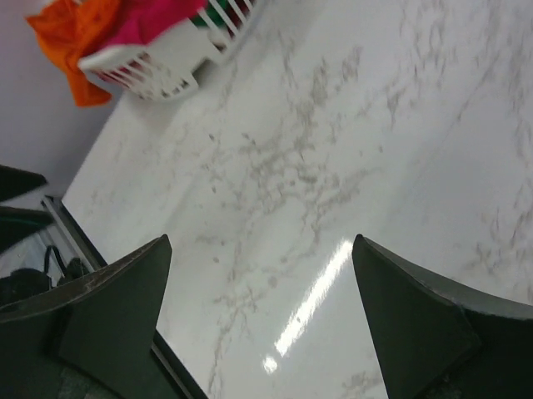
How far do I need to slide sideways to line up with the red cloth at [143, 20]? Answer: 14.1 cm to the left.
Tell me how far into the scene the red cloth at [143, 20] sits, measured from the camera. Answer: 38.6 cm.
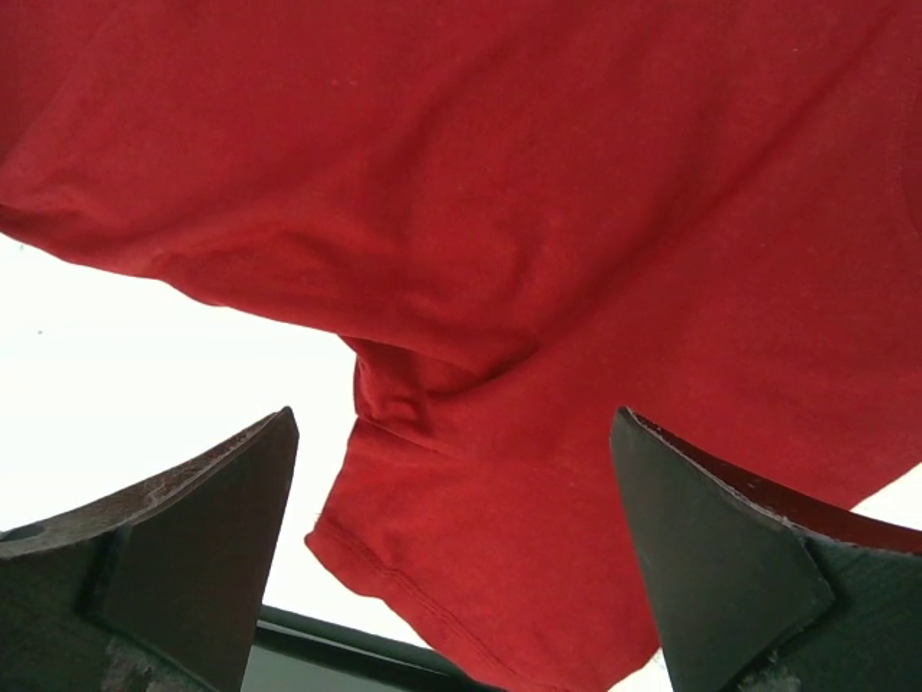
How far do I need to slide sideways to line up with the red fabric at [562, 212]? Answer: 5.0 cm to the right.
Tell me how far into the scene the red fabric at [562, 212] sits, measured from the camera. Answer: 25.5 cm.
